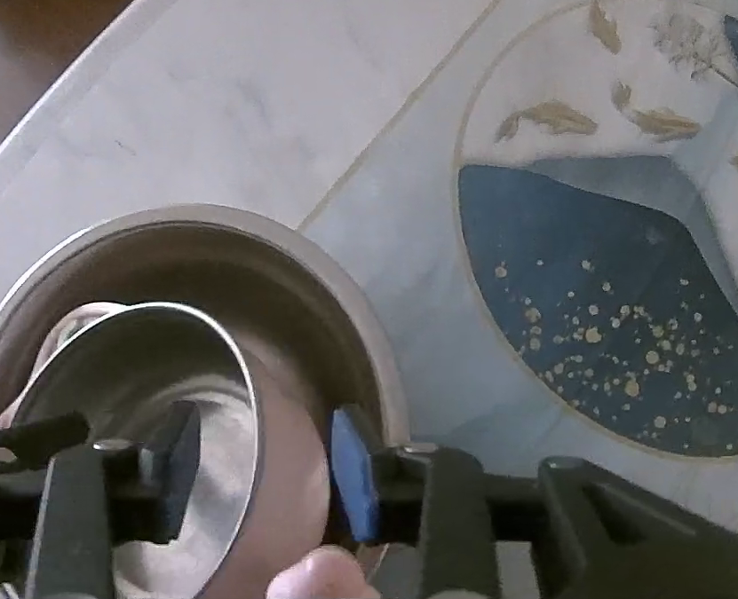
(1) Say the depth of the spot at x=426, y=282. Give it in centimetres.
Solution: It's 29.6 cm away.
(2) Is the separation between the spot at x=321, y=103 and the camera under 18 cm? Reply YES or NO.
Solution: NO
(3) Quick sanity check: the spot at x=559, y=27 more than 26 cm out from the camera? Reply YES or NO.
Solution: YES
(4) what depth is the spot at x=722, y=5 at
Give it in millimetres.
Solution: It's 320 mm away.
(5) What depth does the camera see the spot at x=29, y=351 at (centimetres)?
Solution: That's 26.0 cm.
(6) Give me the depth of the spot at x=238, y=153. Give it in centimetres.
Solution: Estimated at 32.7 cm.
